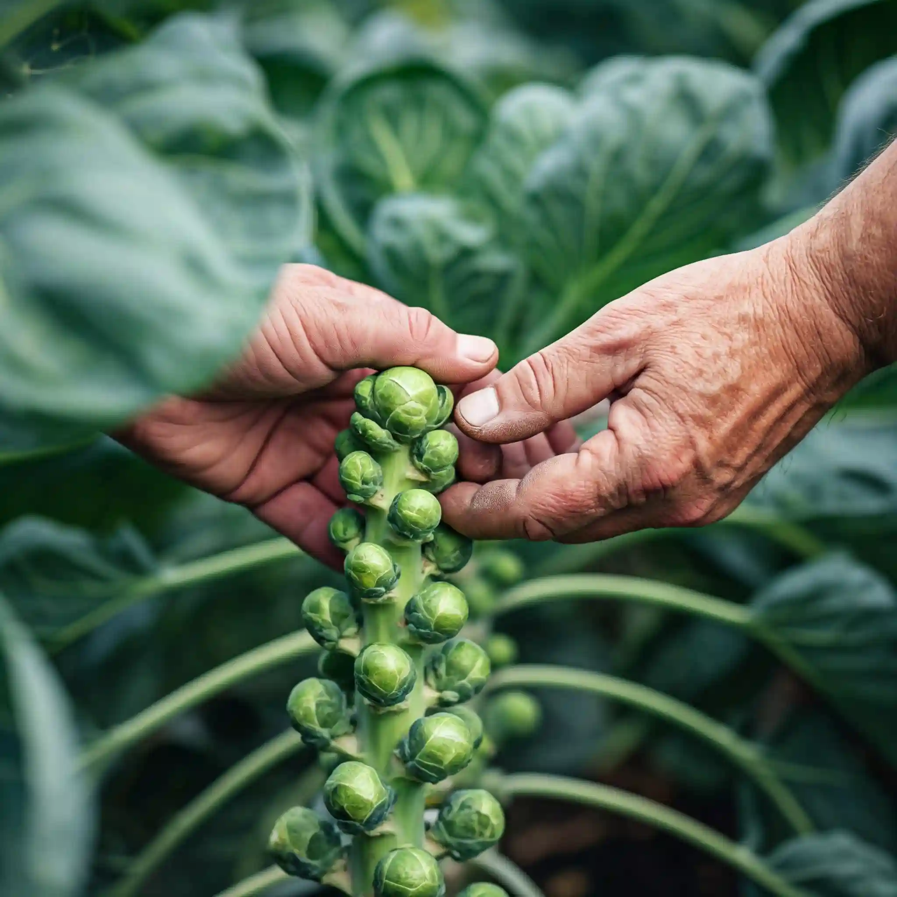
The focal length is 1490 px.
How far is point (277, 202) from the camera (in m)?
0.515
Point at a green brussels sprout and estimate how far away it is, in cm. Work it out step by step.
Pixel: (468, 824)
Opposite edges: (444, 847), (495, 799)
Span in pixels = sqrt((495 - 444)**2 + (847 - 799)**2) = 70 px
Real span ~ 2.7 cm
Distance = focal length * real span / span in pixels = 1490 * 2.7 / 70 = 57.5 cm
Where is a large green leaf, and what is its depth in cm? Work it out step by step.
Pixel: (642, 182)
Opposite edges: (527, 349), (744, 75)
Span in pixels = sqrt((744 - 527)**2 + (349 - 75)**2) = 350 px
Real span ~ 17.8 cm
Distance = focal length * real span / span in pixels = 1490 * 17.8 / 350 = 75.8 cm
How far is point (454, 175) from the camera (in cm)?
85.5
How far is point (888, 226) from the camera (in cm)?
59.9
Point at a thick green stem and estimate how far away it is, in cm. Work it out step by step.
Pixel: (668, 715)
Opposite edges: (510, 666), (811, 820)
Span in pixels = sqrt((811 - 510)**2 + (820 - 666)**2) = 338 px
Real span ~ 17.4 cm
Distance = focal length * real span / span in pixels = 1490 * 17.4 / 338 = 76.7 cm
